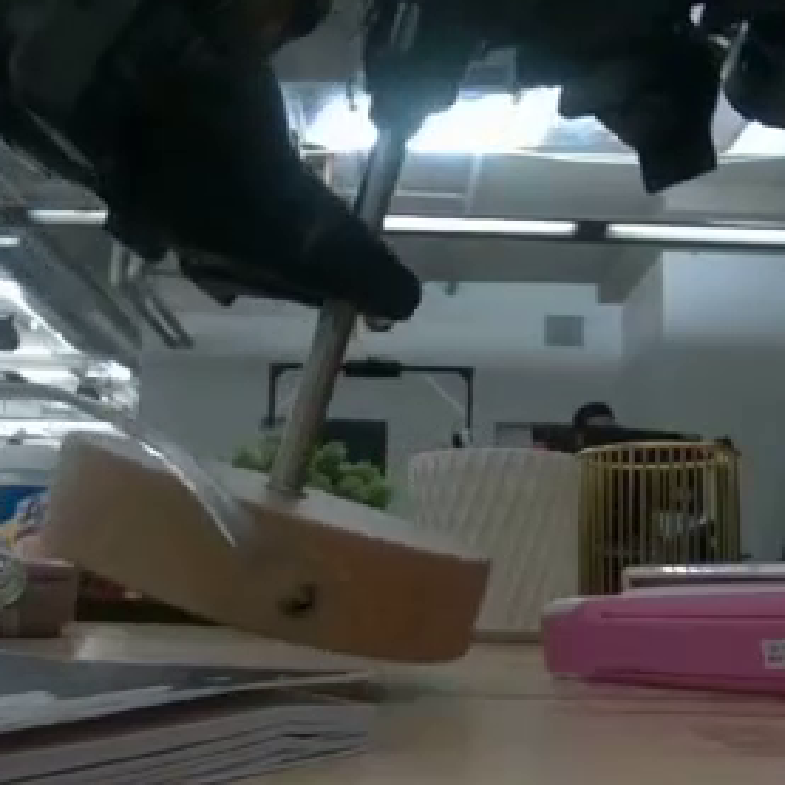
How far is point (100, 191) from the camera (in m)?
0.236
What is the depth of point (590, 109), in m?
0.407
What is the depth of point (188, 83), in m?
0.263
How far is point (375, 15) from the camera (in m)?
0.395
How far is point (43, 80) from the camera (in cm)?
21.1
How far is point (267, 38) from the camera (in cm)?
31.7
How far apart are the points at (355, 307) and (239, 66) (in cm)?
9.7
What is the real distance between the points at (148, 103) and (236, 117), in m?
0.028
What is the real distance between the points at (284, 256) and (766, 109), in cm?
29.1
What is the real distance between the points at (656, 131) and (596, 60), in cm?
8.3
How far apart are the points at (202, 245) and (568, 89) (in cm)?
21.7
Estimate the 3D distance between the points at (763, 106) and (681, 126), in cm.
4.6
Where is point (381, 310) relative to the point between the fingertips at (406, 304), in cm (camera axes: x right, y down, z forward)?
-0.8, 0.3, -0.6
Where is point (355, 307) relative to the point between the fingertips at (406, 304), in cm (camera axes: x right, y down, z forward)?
-1.7, 0.0, 0.6
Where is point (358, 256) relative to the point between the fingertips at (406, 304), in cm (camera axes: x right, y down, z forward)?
-1.5, -1.2, -1.3
